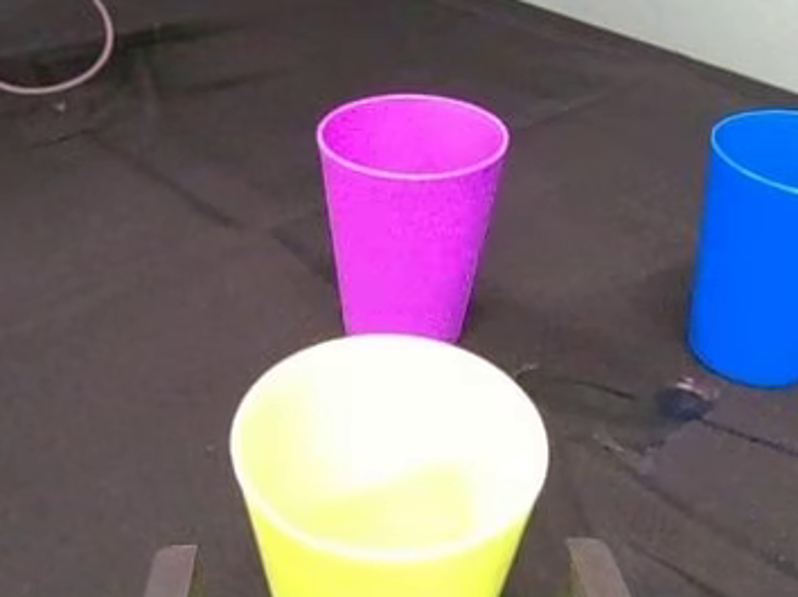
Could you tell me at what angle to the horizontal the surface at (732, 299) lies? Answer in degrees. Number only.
84
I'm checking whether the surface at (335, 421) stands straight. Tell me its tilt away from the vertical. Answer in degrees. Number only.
11
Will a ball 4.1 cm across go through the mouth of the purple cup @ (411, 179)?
yep
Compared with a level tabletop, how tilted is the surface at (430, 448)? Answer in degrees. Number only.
79
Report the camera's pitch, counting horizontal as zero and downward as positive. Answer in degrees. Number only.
36
